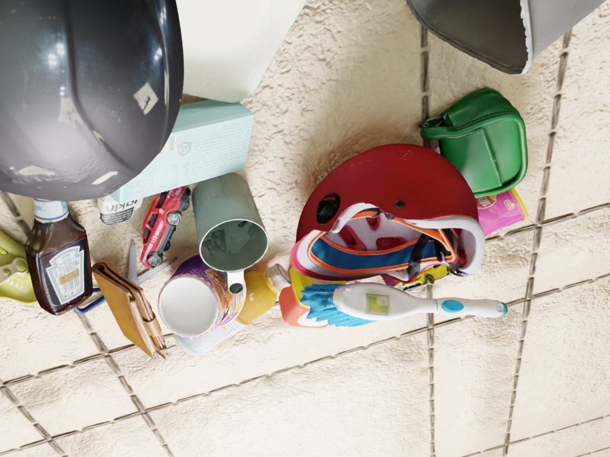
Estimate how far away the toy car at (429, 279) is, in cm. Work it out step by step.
Endpoints: (404, 290), (446, 266)
Real size ~ 7.4 cm
Size in pixels = sqrt((446 - 404)**2 + (290 - 266)**2) = 48 px
Focal length ~ 580 px
Depth = focal length * real size / size in pixels = 580 * 7.4 / 48 = 89.4 cm
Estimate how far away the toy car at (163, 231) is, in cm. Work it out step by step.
Endpoints: (185, 186), (146, 268)
Real size ~ 11.7 cm
Size in pixels = sqrt((185 - 146)**2 + (268 - 186)**2) = 91 px
Depth = focal length * real size / size in pixels = 580 * 11.7 / 91 = 74.6 cm
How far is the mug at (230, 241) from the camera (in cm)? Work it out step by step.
Endpoints: (206, 180), (243, 292)
Real size ~ 14.9 cm
Size in pixels = sqrt((243 - 206)**2 + (292 - 180)**2) = 118 px
Depth = focal length * real size / size in pixels = 580 * 14.9 / 118 = 73.2 cm
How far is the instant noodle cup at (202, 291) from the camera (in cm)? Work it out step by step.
Endpoints: (217, 271), (180, 336)
Real size ~ 10.0 cm
Size in pixels = sqrt((217 - 180)**2 + (336 - 271)**2) = 75 px
Depth = focal length * real size / size in pixels = 580 * 10.0 / 75 = 77.3 cm
